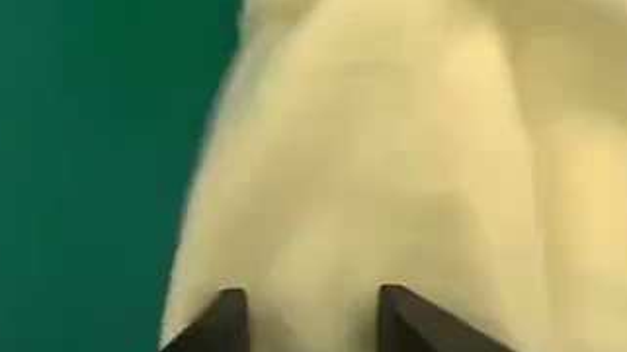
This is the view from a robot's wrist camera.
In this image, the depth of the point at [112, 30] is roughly 15 cm.
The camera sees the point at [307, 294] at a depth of 12 cm.
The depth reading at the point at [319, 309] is 12 cm.
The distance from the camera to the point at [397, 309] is 9 cm.
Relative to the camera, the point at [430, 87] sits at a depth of 14 cm.
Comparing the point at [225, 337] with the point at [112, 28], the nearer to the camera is the point at [225, 337].
